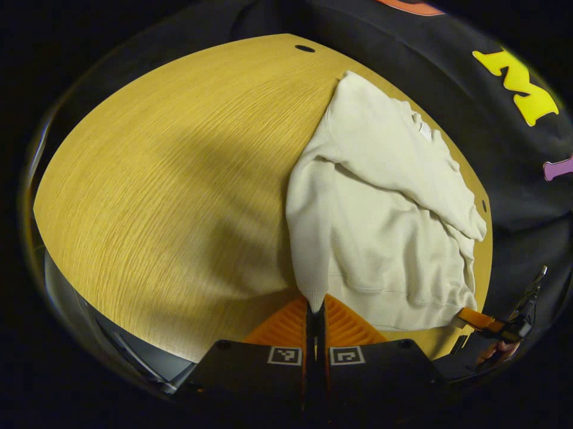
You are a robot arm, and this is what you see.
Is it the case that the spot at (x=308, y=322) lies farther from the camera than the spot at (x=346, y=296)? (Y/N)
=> N
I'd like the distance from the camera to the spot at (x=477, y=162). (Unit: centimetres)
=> 30.6 cm
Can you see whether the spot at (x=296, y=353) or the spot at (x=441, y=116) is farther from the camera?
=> the spot at (x=441, y=116)
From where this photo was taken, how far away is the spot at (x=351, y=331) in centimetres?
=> 8.1 cm
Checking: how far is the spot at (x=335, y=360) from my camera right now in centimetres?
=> 5.6 cm
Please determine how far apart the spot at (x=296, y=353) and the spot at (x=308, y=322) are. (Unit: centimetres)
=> 3.5 cm
